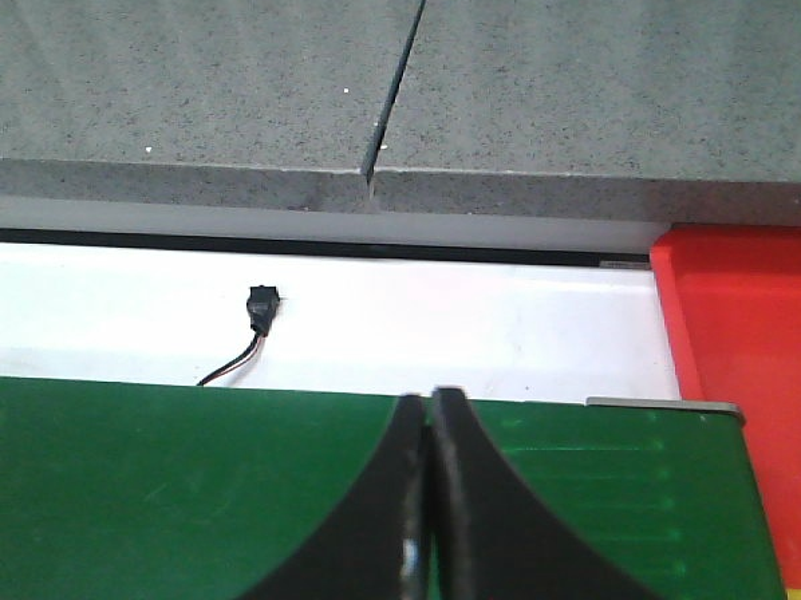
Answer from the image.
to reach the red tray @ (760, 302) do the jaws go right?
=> Yes.
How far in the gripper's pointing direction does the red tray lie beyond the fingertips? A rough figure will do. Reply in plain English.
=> The red tray: 35 centimetres.
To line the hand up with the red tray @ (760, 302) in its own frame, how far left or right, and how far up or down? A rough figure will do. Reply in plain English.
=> You'd move 24 centimetres to the right and 12 centimetres down.
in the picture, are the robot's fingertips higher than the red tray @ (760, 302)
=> No.
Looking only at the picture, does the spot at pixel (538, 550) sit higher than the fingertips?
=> No.
